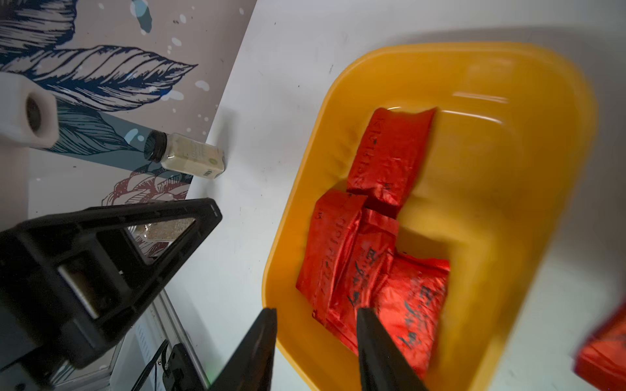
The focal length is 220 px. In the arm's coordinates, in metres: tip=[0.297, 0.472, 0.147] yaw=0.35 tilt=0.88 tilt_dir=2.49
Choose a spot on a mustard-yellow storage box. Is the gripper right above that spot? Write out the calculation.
Mustard-yellow storage box: at (507, 189)
Going straight down, the gripper lands at: (385, 287)
Offset right in the picture ≈ 0.090 m
Offset up in the picture ≈ 0.069 m
Picture right, in the arm's axes = (cos(yaw), sin(yaw)) = (cos(0.35), sin(0.35)) = (0.939, 0.343)
Picture up, in the arm's axes = (-sin(yaw), cos(yaw)) = (-0.343, 0.939)
Move = offset right * picture right + offset up * picture up = 0.090 * (0.939, 0.343) + 0.069 * (-0.343, 0.939) = (0.061, 0.096) m
Goal = tip + move = (0.297, 0.472) + (0.061, 0.096) = (0.358, 0.568) m
Length of the move = sqrt(0.061^2 + 0.096^2) = 0.114 m
Lined up (within 0.02 m)? 0.114 >= 0.02, so no
